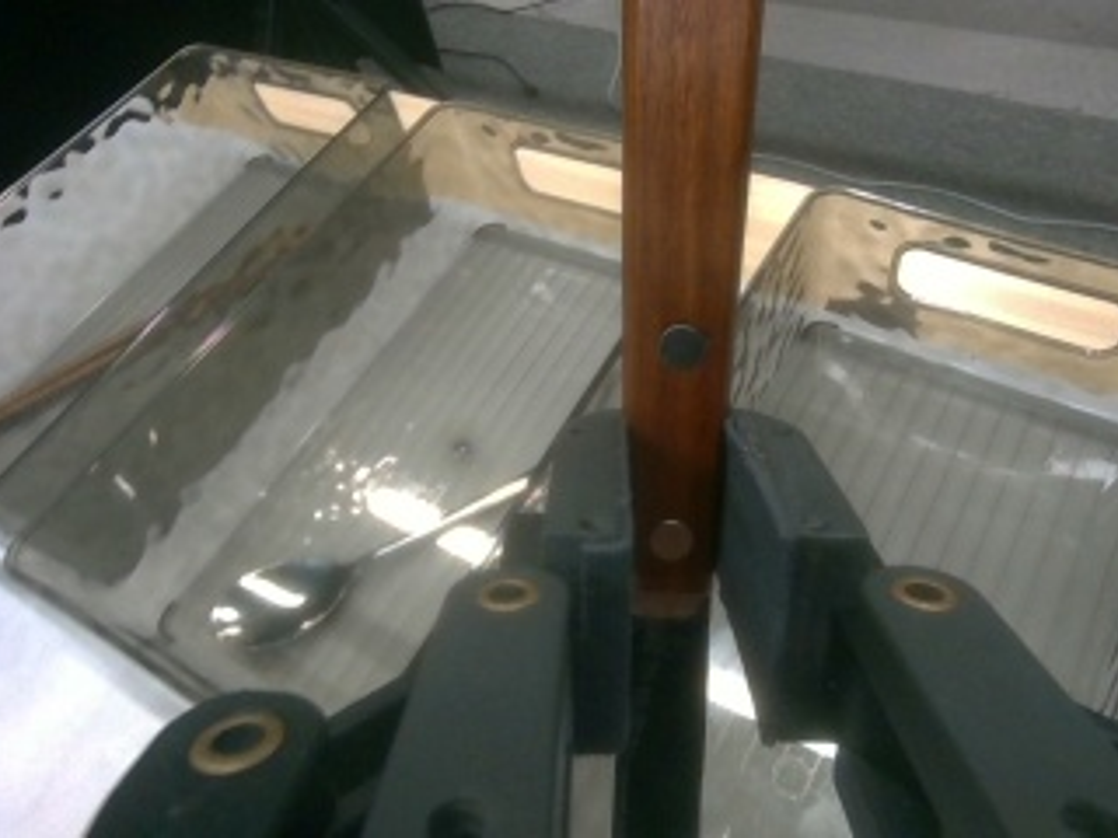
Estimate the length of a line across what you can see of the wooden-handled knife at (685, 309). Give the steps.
Real span ≈ 1.2 cm
Endpoints: (623, 309), (735, 309)
Apparent span = 735 − 623 = 112 px
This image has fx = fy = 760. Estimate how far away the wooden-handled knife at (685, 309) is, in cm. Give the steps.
Depth = focal length × real span / apparent span = 760 × 1.2 / 112 = 8.1 cm
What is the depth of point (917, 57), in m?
1.544
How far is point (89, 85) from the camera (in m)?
0.615
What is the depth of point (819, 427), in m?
0.320
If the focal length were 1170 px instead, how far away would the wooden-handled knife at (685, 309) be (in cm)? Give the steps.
Depth = focal length × real span / apparent span = 1170 × 1.2 / 112 = 12.5 cm
